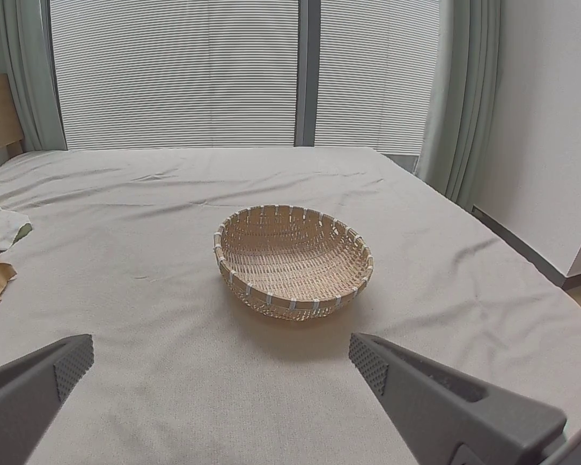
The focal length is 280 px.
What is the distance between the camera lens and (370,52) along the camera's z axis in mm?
1254

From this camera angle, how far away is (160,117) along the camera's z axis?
1278 millimetres

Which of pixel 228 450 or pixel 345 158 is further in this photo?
pixel 345 158

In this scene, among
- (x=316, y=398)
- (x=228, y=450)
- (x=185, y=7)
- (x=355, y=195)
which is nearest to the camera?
(x=228, y=450)

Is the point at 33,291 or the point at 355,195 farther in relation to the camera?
the point at 355,195

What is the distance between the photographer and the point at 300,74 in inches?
51.32

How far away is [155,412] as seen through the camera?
279mm

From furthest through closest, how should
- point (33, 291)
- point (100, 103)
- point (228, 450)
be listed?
point (100, 103)
point (33, 291)
point (228, 450)

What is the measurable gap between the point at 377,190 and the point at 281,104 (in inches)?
30.91

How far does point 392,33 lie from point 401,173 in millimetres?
768

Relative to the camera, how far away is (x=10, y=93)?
0.872 m

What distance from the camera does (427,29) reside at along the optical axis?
1227 millimetres

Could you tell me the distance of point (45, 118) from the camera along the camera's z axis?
1.012 m

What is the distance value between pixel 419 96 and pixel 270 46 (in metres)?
0.853

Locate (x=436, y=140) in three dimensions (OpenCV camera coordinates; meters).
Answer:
(0.813, -0.467, 1.431)

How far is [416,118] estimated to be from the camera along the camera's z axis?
1464mm

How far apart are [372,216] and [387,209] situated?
79mm

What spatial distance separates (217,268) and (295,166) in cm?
68.4

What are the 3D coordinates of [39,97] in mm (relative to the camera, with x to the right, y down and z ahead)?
(-1261, -682, 936)

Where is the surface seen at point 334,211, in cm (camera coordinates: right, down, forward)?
(12.2, -5.7, 77.7)

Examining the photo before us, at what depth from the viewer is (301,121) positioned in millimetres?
1383

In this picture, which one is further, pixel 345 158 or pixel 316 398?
pixel 345 158

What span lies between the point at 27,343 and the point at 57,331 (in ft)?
0.179
